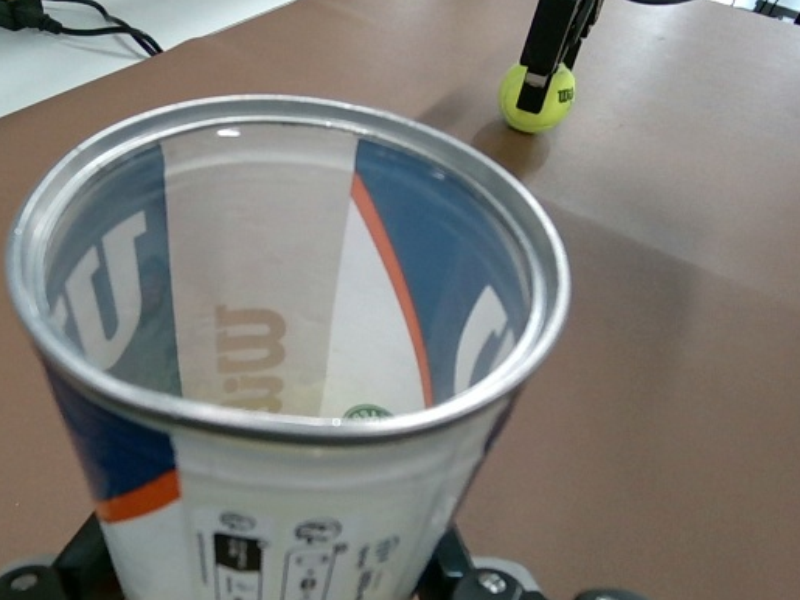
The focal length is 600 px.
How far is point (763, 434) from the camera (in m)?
0.342
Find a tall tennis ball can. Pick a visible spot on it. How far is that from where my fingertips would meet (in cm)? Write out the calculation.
Where the fingertips would meet: at (274, 539), depth ≈ 16.4 cm
Tall tennis ball can: at (292, 303), depth ≈ 15.6 cm
Ahead = object depth - fingertip depth = 15.6 - 16.4 = -0.8 cm
Right of the fingertips ≈ 0.5 cm
Down from the fingertips ≈ -6.4 cm
Total distance = √(ahead² + right² + down²) = √((-0.8)² + 0.5² + (-6.4)²) = 6.5 cm
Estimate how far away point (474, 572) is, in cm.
11.5
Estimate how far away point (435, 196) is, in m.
0.127
